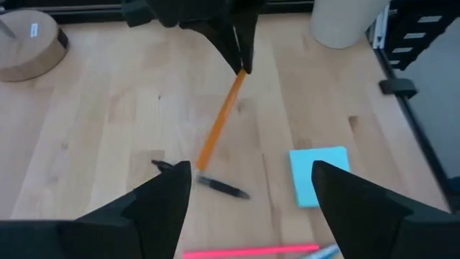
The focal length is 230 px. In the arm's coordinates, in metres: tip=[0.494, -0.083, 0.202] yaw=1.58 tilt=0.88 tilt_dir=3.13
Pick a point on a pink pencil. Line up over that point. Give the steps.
Pink pencil: pixel (309, 247)
Where the gripper would land: (238, 231)
Error right in the image ≈ 0.083 m
Error up in the image ≈ -0.019 m
Image right, in the arm's axes = (cos(yaw), sin(yaw)) = (cos(1.58), sin(1.58)) = (-0.009, 1.000)
Image up, in the arm's axes = (-sin(yaw), cos(yaw)) = (-1.000, -0.009)
Move = error right * image right + error up * image up = 0.083 * (-0.009, 1.000) + (-0.019) * (-1.000, -0.009) = (0.018, 0.083) m
Goal = tip + move = (0.494, -0.083) + (0.018, 0.083) = (0.512, 0.000) m
Distance to move = sqrt(0.018^2 + 0.083^2) = 0.085 m
Lined up already (within 0.02 m)? 0.085 >= 0.02, so no
